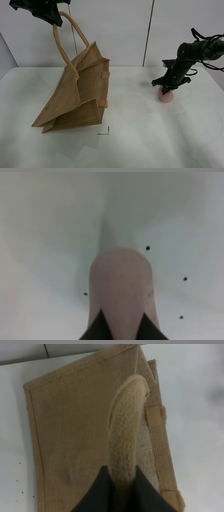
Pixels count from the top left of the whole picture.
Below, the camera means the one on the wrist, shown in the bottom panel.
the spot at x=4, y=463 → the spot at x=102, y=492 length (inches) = 12.7
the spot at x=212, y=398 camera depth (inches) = 13.7
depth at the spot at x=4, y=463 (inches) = 14.1
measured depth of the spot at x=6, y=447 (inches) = 14.3
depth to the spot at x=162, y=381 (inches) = 13.5
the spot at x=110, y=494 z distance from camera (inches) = 3.8
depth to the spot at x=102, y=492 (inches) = 3.6
